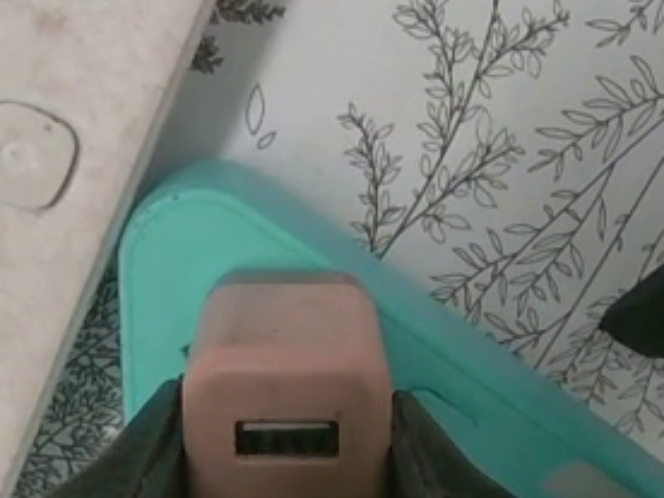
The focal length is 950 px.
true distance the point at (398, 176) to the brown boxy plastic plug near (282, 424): 3 inches
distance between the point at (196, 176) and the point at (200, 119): 1 inch
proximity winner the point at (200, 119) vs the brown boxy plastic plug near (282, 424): the brown boxy plastic plug near (282, 424)
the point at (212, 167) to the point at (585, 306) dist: 4 inches
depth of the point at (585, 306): 8 inches
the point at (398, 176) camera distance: 8 inches
